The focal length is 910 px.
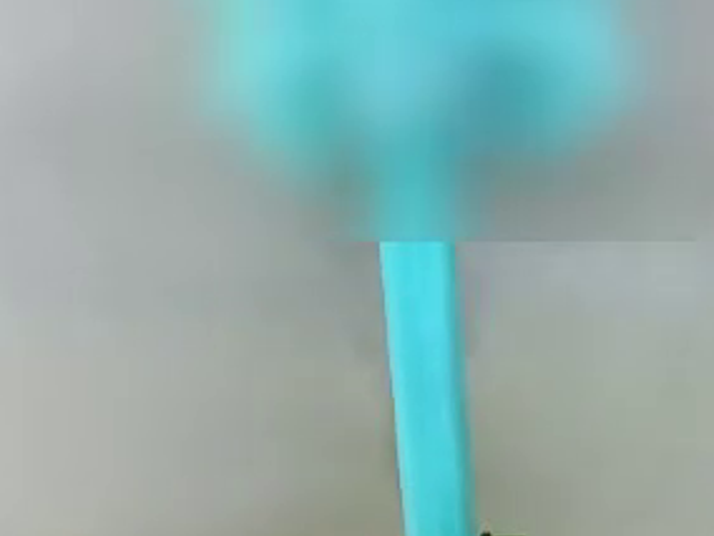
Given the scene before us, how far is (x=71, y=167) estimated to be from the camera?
0.698ft

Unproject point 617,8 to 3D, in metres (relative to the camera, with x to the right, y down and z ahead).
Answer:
(0.060, -0.061, 0.203)

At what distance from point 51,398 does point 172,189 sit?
6.0 centimetres

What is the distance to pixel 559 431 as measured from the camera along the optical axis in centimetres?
21.0

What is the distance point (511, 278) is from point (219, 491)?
8.6 cm

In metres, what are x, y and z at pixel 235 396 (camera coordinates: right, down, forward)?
(-0.029, 0.030, 0.214)

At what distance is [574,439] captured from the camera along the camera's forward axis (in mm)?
210

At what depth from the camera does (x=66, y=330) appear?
215 mm

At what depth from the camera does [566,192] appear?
0.207 metres

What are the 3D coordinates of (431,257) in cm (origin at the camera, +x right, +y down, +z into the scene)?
(1.0, -0.1, 12.4)

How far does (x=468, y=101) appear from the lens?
0.127 meters

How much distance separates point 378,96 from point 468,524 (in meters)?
0.060

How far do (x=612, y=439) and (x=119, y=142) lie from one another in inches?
5.39

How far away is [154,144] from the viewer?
8.31 inches

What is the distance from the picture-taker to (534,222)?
0.208 metres

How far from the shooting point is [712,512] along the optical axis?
210 millimetres

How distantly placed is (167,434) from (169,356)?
0.019 metres

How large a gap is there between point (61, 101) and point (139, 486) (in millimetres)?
96
